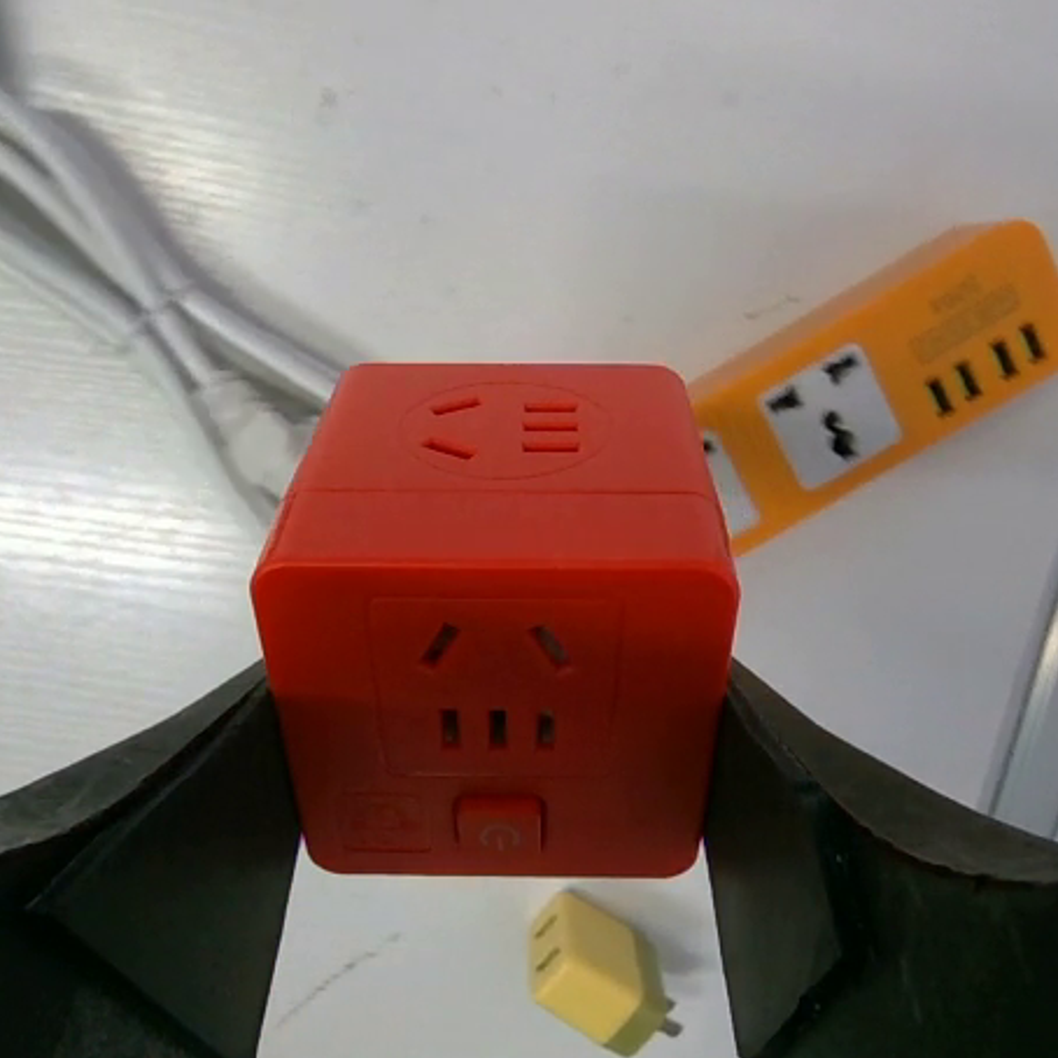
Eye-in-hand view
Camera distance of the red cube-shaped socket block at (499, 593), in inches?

4.2 in

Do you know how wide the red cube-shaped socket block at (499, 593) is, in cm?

5.7 cm

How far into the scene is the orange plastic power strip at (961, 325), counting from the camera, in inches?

10.6 in

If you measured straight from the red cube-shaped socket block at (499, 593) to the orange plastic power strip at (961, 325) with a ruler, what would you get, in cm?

22.0 cm

